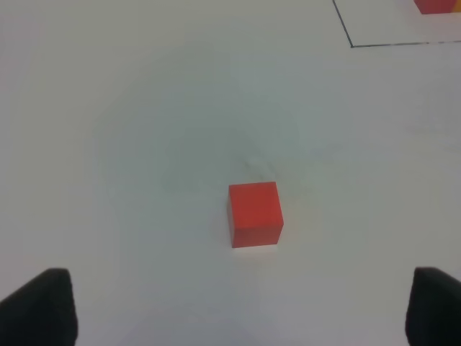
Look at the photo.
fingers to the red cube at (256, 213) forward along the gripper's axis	20.3 centimeters
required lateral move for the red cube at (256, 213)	right
